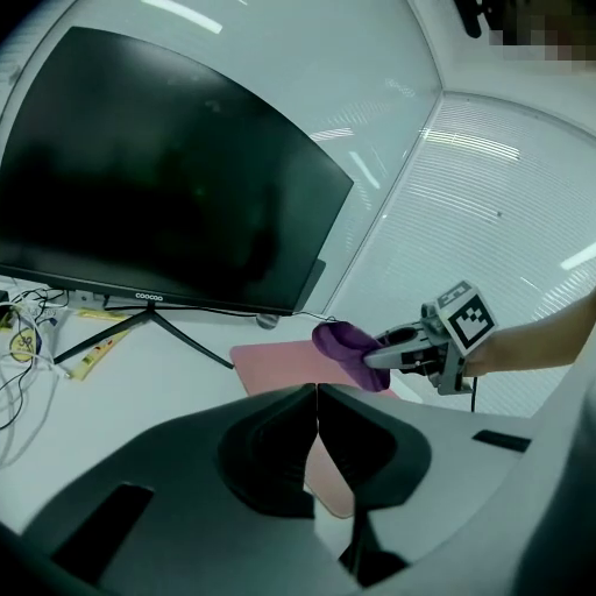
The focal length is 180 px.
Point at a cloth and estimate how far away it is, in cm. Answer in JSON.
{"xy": [343, 343], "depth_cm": 26.2}
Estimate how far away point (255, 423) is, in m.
0.057
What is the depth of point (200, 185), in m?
0.201
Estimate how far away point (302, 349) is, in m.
0.525
